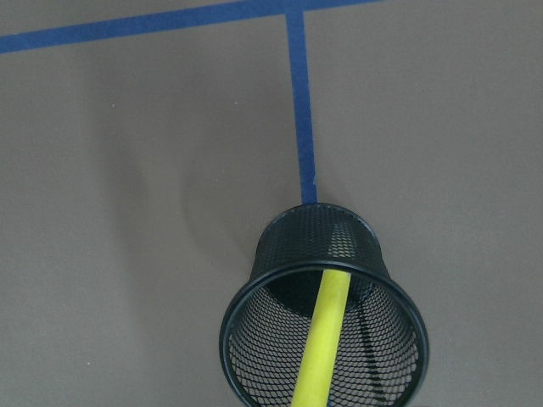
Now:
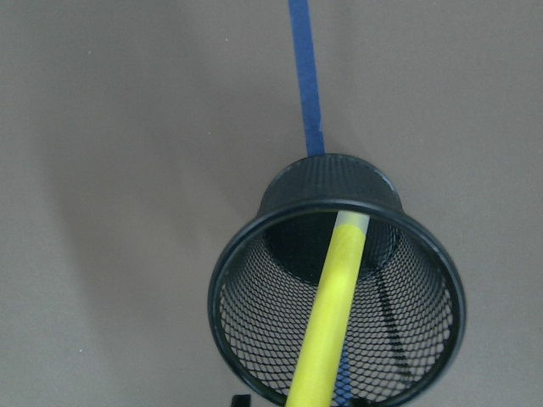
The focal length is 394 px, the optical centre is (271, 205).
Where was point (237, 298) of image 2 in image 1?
[239, 332]
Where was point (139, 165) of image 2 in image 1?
[153, 204]
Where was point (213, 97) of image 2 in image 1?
[222, 150]
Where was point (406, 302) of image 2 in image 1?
[383, 336]
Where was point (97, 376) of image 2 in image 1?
[104, 387]
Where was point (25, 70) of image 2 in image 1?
[55, 117]
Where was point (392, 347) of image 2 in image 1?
[370, 375]
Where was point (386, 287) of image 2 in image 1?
[366, 320]
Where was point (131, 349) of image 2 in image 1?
[136, 364]
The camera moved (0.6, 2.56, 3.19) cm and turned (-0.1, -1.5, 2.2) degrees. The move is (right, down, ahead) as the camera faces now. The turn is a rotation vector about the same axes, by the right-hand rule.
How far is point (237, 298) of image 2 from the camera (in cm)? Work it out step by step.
In image 1: (239, 332)
Lens distortion: small
With the camera's turn undone = (239, 332) rotated by (0.1, 1.5, -2.2) degrees = (254, 332)
Disparity in y = 332 - 298 = 34 px
Pixels from centre = 332 - 205 = 127 px
Depth = (focal length × move down - pixels from centre × move ahead) / disparity = (394 × 2.56 - 127 × 3.19) / 34 = (1008.64 - 405.13) / 34 = 603.51 / 34 = 17.8 cm
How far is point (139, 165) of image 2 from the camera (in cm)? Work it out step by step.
In image 1: (153, 204)
Lens distortion: small
With the camera's turn undone = (153, 204) rotated by (0.1, 1.5, -2.2) degrees = (164, 208)
Disparity in y = 208 - 165 = 43 px
Pixels from centre = 208 - 205 = 3 px
Depth = (focal length × move down - pixels from centre × move ahead) / disparity = (394 × 2.56 - 3 × 3.19) / 43 = (1008.64 - 9.57) / 43 = 999.07 / 43 = 23.2 cm
